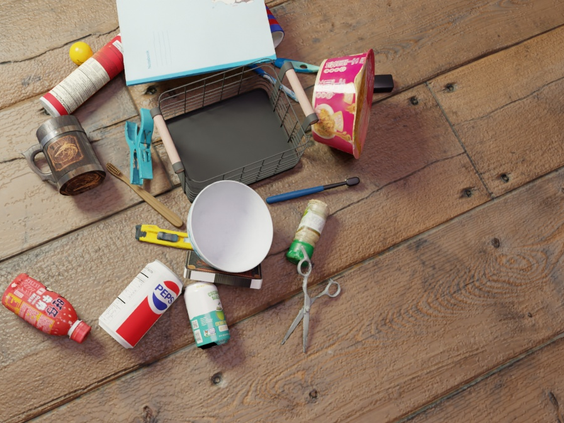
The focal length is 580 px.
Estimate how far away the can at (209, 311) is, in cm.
91.2
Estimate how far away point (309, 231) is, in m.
0.942
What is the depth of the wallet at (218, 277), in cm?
92.7
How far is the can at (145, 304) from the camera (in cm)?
90.0
